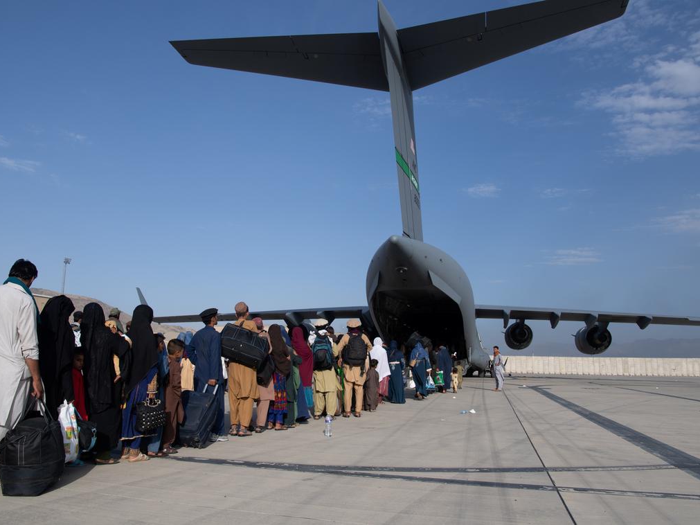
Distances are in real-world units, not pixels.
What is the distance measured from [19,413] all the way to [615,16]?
347 inches

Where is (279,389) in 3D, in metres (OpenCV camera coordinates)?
(-0.92, 1.65, 6.95)

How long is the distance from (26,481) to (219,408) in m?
2.68

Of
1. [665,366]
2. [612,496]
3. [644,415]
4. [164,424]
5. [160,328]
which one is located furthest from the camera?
[160,328]

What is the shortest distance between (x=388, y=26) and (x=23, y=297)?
780cm

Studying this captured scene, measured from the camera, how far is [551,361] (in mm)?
31927

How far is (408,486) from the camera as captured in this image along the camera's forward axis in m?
3.82

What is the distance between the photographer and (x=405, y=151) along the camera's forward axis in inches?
436

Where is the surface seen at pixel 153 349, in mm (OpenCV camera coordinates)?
(-1809, 800, 4875)

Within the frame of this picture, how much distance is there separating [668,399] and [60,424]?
12.0 metres

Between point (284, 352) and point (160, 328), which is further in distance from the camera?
point (160, 328)

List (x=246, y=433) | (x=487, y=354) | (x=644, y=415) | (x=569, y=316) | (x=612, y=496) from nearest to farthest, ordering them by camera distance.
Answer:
(x=612, y=496) → (x=246, y=433) → (x=644, y=415) → (x=487, y=354) → (x=569, y=316)

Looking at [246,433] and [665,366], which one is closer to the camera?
[246,433]

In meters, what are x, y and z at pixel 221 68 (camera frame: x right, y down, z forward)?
(-2.25, -3.39, 9.32)

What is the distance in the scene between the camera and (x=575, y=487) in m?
3.85

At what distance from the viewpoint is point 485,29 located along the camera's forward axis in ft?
29.6

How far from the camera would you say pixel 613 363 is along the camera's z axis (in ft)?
100

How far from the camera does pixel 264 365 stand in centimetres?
630

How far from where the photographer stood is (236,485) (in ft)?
12.4

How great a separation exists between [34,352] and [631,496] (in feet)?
13.8

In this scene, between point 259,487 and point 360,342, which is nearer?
point 259,487

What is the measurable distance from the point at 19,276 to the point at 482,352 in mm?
14089

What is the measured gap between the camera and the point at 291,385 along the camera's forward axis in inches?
287
